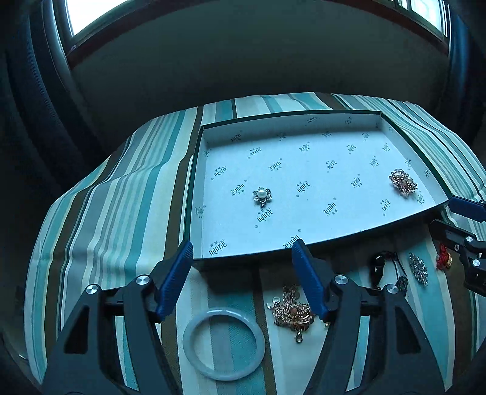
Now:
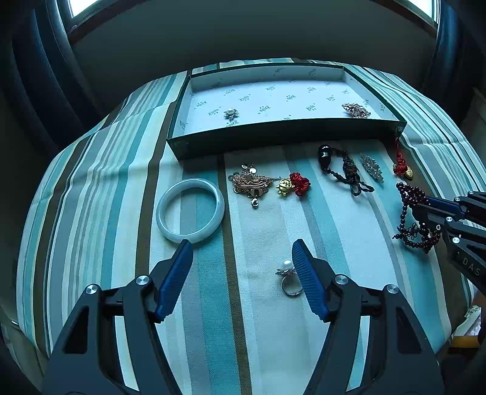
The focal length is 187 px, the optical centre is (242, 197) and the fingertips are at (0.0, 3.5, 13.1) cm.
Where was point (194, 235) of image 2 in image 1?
[232, 375]
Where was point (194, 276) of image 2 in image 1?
out of view
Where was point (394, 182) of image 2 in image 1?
[435, 278]
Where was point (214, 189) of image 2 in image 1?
[251, 325]
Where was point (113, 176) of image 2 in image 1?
[118, 272]
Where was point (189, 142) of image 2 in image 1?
[214, 262]
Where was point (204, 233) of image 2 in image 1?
[244, 374]
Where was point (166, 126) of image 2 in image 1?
[178, 204]
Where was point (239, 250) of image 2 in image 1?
[281, 389]
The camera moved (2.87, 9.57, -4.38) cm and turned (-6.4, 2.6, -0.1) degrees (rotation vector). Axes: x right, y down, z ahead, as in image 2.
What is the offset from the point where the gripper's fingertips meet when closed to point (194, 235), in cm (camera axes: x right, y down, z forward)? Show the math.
In image 1: (232, 375)
Lens distortion: too large to triangulate
Depth: about 15.2 cm
Right of the camera: about -4.1 cm
Down from the camera: about 3.2 cm
Offset = (right, down, depth) - fingertips = (-4.1, 3.2, 15.2) - (0.0, 3.5, 13.1) = (-4.1, -0.3, 2.1) cm
Is that point where the fingertips would close? no
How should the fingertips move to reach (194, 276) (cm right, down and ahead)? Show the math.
In image 1: out of view, so can't triangulate
Depth: about 14.2 cm
Right of the camera: about -4.0 cm
Down from the camera: about 6.6 cm
Offset = (right, down, depth) - fingertips = (-4.0, 6.6, 14.2) - (0.0, 3.5, 13.1) = (-4.0, 3.1, 1.1) cm
Is that point where the fingertips would close? no
